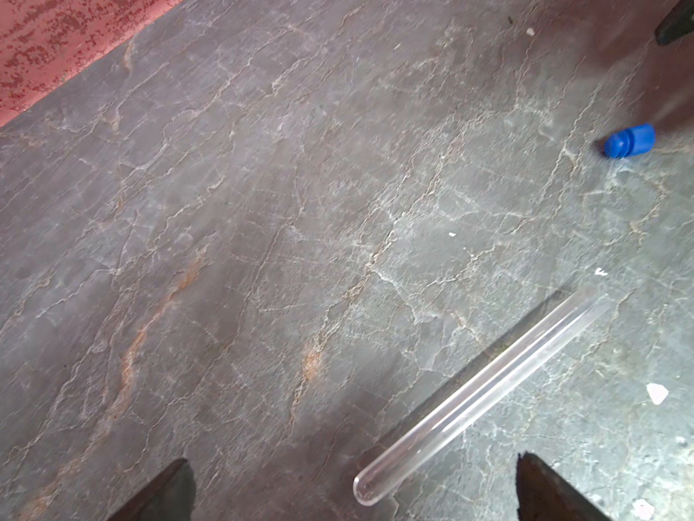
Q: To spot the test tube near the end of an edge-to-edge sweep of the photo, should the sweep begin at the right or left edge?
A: left
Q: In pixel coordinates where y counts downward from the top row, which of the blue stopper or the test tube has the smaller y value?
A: the blue stopper
